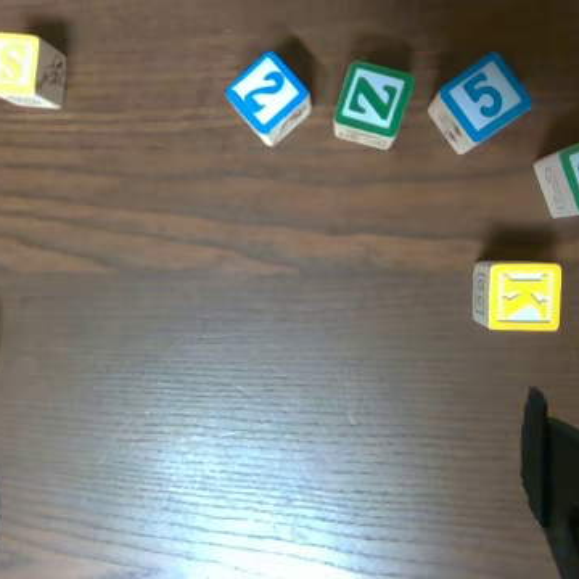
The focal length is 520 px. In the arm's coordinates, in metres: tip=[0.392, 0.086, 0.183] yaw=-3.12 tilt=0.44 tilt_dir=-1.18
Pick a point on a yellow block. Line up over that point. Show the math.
Yellow block: pixel (13, 49)
Going straight down, the gripper lands at: (303, 343)
Gap right in the picture: about -0.147 m
Gap up in the picture: about 0.153 m
Picture right, in the arm's axes = (cos(yaw), sin(yaw)) = (cos(-3.12), sin(-3.12)) = (-1.000, -0.022)
Picture up, in the arm's axes = (-sin(yaw), cos(yaw)) = (0.022, -1.000)
Move = gap right * picture right + gap up * picture up = -0.147 * (-1.000, -0.022) + 0.153 * (0.022, -1.000) = (0.150, -0.150) m
New position = tip + move = (0.392, 0.086) + (0.150, -0.150) = (0.542, -0.064) m
Length of the move = sqrt(0.150^2 + (-0.150)^2) = 0.212 m
Lined up to begin with (within 0.02 m)? 0.212 >= 0.02, so no
